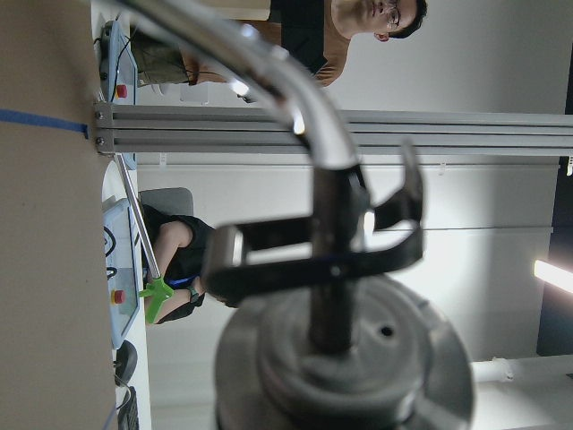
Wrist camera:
Q1. What is the distance between the camera and pixel column 118, row 150, in inches?
A1. 21.2 in.

Q2. Could you estimate how far pixel column 441, row 359 is from the camera, in inches?
A2. 6.5 in.

Q3. Is the distance from the camera to pixel column 223, row 227 greater than the distance to pixel column 184, row 141? True or false?
A3. False.

Q4. quick check: pixel column 389, row 139 or pixel column 12, row 133 closer to cam?
A4. Pixel column 12, row 133.

Q5. Give me the range from the camera to pixel column 116, row 39. Answer in inches.
A5. 36.3 in.

Q6. Find the real distance, not the image one, between pixel column 12, row 133 and pixel column 184, row 141. Answer in inches.
A6. 8.9 in.

Q7. Straight-line distance, pixel column 116, row 39 to pixel column 389, row 139, in inches?
A7. 26.9 in.

